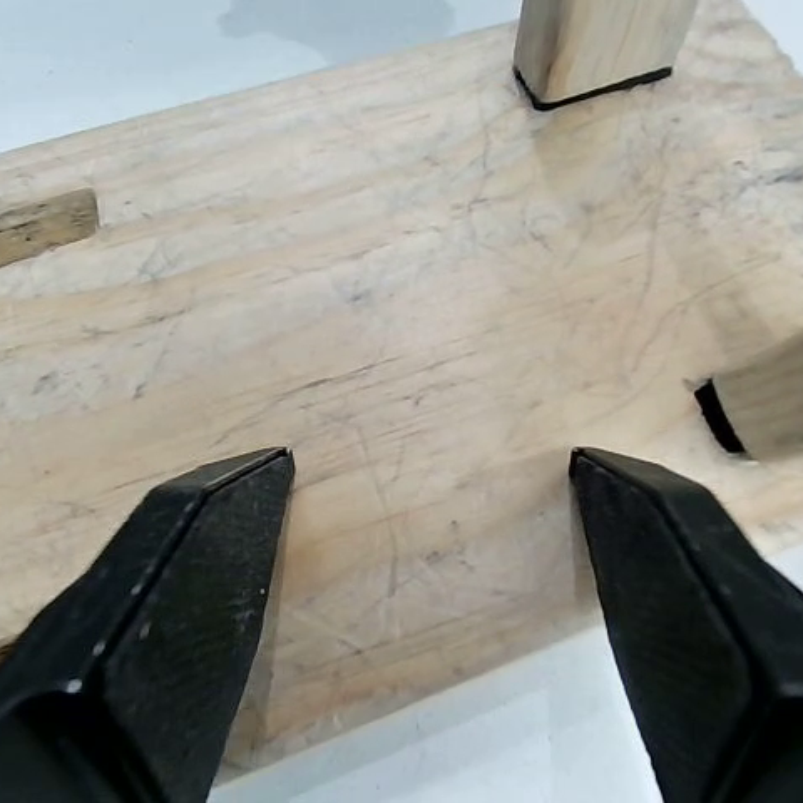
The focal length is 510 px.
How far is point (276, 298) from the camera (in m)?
0.117
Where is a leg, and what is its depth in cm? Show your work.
Position in the image: (583, 49)
Opposite edges: (516, 54), (676, 54)
Size in the image = 676 - 516 = 160 px
Real size ≈ 4.1 cm
Depth = focal length · real size / size in the image = 510 · 4.1 / 160 = 13.1 cm
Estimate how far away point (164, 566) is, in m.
0.061
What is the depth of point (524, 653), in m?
0.093
